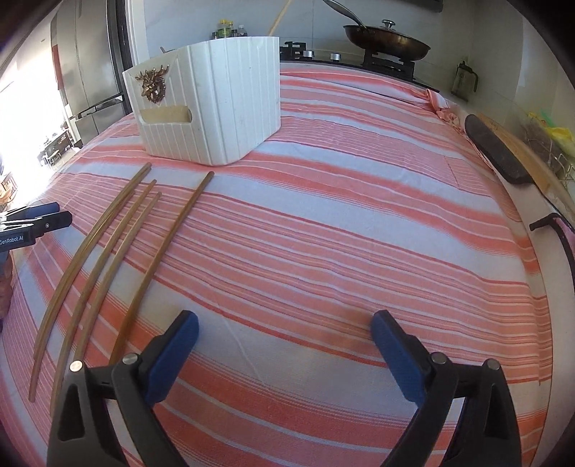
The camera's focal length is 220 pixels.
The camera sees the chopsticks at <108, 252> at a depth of 5.4 inches.
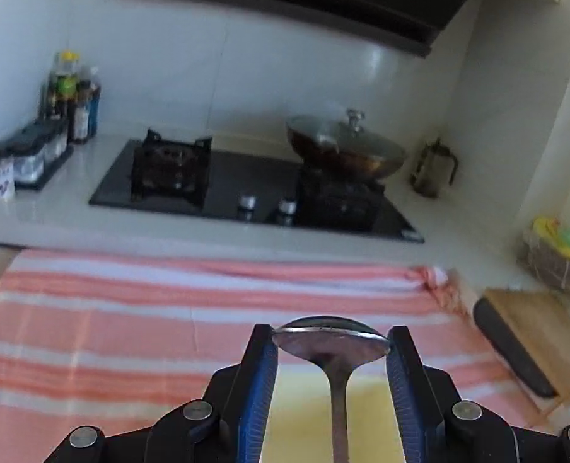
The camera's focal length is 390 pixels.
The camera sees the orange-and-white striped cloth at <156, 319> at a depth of 22.0 inches.
